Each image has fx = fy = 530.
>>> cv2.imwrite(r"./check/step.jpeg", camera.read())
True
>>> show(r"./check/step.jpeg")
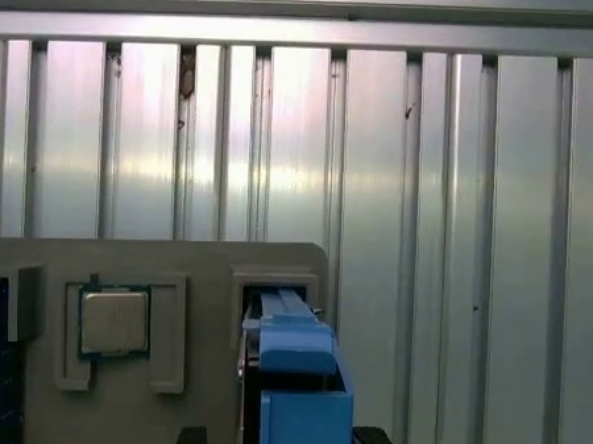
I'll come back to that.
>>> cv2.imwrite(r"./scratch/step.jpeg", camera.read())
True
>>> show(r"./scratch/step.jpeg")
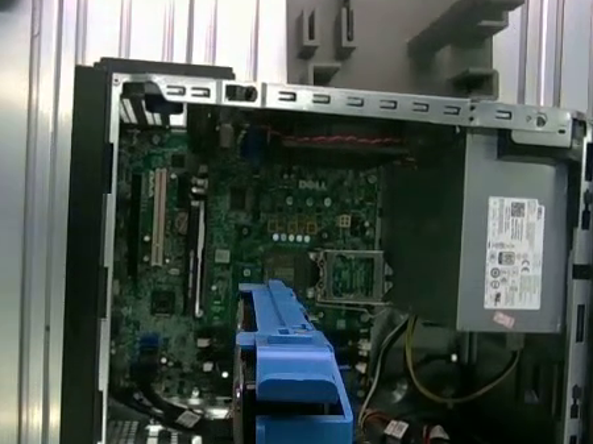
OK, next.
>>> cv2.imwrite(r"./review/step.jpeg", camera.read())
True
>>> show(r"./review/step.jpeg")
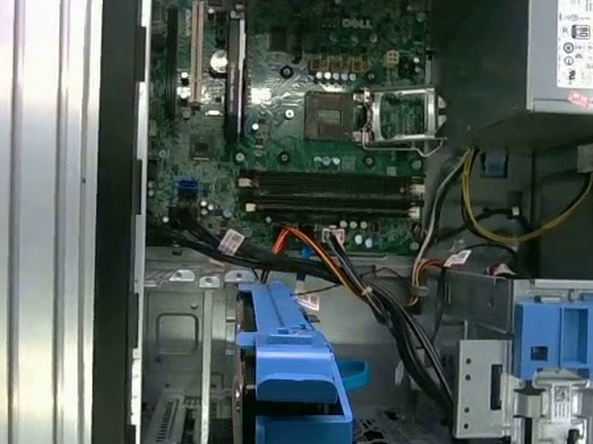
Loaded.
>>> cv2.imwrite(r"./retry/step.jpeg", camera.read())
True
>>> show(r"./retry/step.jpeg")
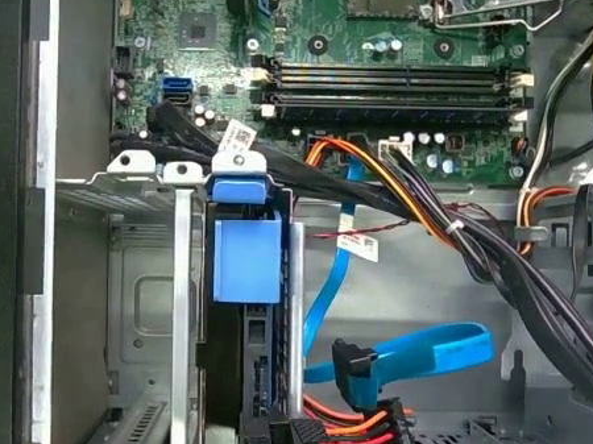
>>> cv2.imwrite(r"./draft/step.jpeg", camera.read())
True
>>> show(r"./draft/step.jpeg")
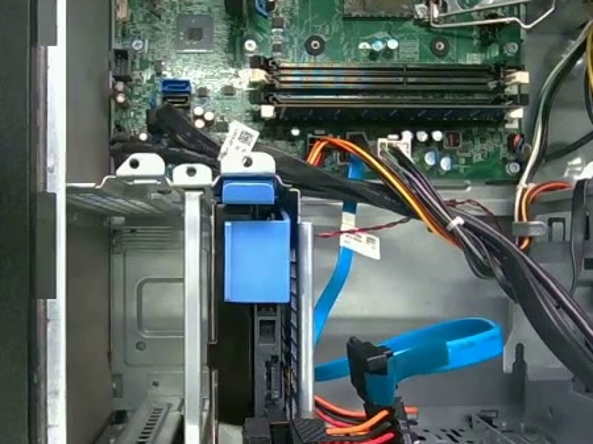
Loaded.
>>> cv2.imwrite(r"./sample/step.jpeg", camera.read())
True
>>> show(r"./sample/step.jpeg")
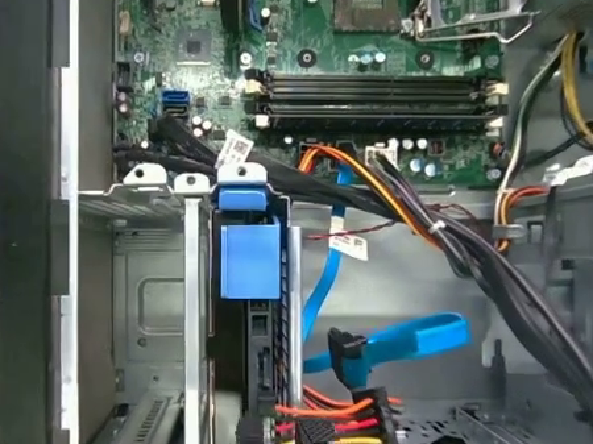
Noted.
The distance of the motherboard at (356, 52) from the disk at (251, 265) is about 20.5cm.
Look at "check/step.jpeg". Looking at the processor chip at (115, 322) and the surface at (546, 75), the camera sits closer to the processor chip at (115, 322).
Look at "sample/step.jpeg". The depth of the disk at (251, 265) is 18.5cm.
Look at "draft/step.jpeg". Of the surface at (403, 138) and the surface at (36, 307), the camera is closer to the surface at (36, 307).
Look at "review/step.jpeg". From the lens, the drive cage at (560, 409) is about 33.3cm away.
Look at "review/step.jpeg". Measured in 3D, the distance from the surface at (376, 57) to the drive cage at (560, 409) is 31.2cm.
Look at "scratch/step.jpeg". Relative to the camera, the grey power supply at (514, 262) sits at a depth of 37.8cm.
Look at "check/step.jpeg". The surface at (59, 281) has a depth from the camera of 25.1cm.
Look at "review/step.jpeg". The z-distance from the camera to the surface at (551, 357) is 32.4cm.
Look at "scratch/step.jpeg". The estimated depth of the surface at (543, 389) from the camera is 38.6cm.
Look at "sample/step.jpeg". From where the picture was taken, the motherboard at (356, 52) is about 34.0cm away.
